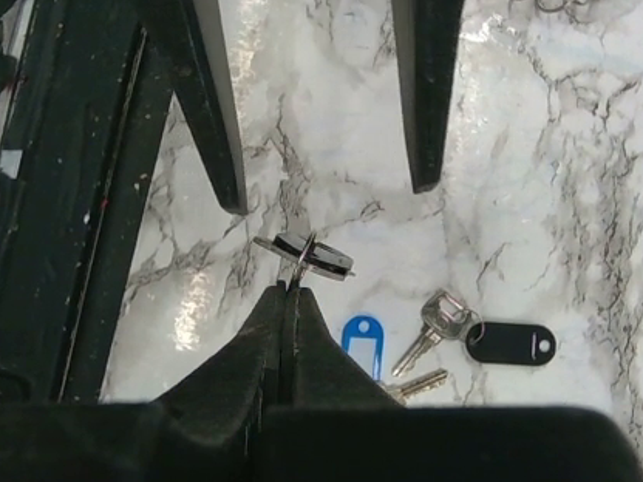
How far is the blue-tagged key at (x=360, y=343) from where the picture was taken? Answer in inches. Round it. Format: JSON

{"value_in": 13}

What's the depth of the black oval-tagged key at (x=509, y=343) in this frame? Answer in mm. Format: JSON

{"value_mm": 323}

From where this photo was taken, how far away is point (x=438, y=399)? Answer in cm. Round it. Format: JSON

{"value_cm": 33}

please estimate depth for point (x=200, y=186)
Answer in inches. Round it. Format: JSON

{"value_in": 13}

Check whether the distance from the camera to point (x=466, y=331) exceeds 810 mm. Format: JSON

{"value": false}

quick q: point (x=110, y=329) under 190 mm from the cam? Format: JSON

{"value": false}

